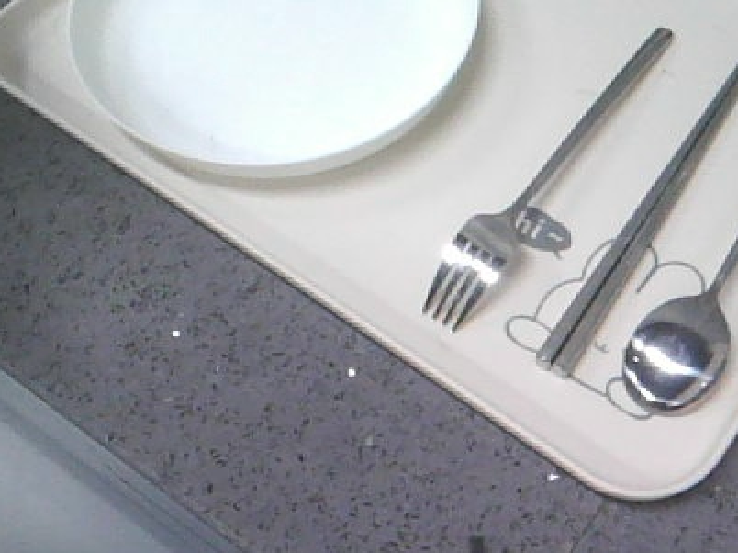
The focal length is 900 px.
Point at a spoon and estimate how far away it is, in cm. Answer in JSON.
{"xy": [676, 353], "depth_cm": 35.1}
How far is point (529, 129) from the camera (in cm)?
40.3
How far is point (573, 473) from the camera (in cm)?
32.5
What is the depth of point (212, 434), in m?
0.344
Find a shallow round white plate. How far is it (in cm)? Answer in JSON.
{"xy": [245, 70], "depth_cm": 41.7}
